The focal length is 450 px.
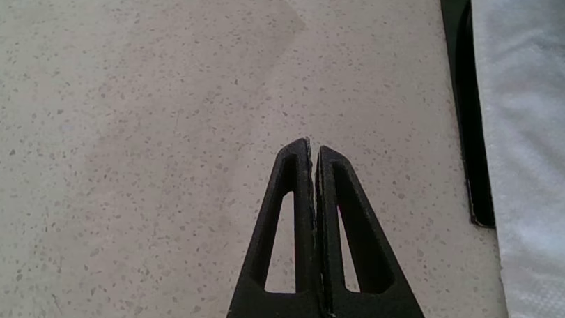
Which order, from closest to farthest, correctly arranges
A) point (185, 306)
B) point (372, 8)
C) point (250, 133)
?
point (185, 306) < point (250, 133) < point (372, 8)

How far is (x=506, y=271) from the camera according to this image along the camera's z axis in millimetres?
288

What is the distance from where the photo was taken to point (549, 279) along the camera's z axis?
11.21 inches

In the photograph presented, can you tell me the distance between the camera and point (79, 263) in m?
0.275

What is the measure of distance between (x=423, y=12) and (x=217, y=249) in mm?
278

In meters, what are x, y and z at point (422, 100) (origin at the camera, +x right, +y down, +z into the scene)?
(0.108, -0.045, 0.358)

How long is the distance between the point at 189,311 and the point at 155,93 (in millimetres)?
167

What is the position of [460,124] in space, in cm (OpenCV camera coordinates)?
(13.3, -2.5, 34.5)

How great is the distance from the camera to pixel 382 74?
14.50 inches

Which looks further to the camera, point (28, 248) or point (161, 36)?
point (161, 36)

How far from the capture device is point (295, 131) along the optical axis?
0.333 metres

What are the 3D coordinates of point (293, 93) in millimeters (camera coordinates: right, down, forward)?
(8, -50, 352)

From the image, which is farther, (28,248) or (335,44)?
(335,44)

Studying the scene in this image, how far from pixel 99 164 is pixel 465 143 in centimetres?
26.1

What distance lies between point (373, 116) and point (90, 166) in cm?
20.8

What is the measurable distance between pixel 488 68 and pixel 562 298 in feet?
0.589

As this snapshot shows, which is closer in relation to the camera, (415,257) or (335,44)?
(415,257)

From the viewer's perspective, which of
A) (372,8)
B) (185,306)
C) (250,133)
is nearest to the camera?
(185,306)

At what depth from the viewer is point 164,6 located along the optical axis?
39.2cm

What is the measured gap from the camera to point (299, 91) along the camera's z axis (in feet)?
1.160

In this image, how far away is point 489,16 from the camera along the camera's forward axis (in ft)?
1.295

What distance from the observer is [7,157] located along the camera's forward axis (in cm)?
30.9

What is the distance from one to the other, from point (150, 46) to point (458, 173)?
25.7 cm
